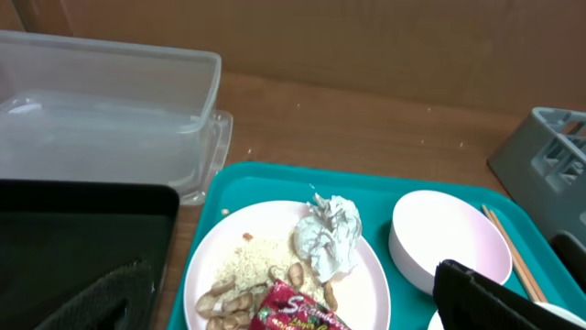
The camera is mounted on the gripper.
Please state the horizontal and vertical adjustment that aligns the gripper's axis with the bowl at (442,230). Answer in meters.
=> The alignment correction needed for the bowl at (442,230) in the gripper's frame is 0.177 m to the right and 0.151 m down.
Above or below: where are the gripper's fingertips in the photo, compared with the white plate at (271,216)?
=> In the photo, the gripper's fingertips are below the white plate at (271,216).
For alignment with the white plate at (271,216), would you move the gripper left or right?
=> Hmm, left.
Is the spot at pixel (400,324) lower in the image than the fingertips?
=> Yes.
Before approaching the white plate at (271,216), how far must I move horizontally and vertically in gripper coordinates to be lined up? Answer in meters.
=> The in-plane displacement from the gripper axis to the white plate at (271,216) amounts to 0.025 m to the left and 0.129 m down.
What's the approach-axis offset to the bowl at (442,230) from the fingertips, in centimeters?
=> About 21.2 cm.
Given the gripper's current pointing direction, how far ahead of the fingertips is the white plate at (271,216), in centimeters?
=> I'd say 20.9 cm.
